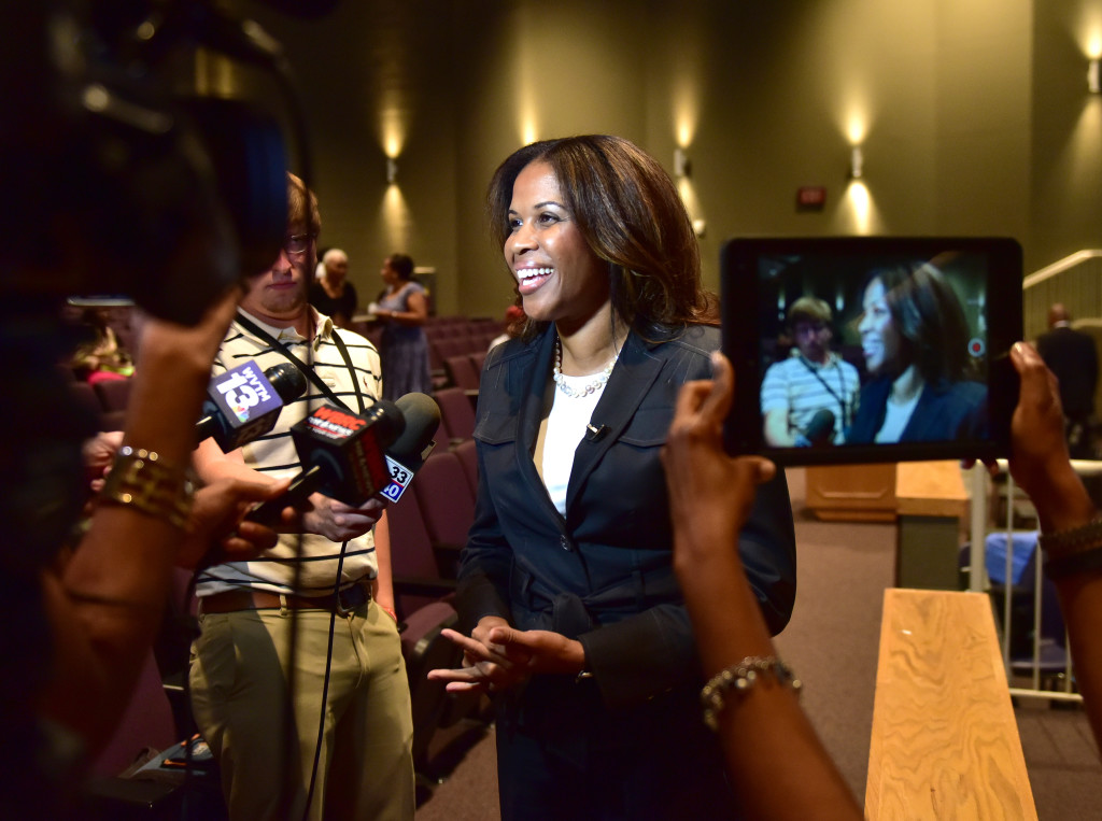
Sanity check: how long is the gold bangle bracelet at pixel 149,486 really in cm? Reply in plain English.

Based on the photo, the length of the gold bangle bracelet at pixel 149,486 is estimated at 6.0 centimetres.

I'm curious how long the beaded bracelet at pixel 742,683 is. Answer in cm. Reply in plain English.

The length of the beaded bracelet at pixel 742,683 is about 6.5 centimetres.

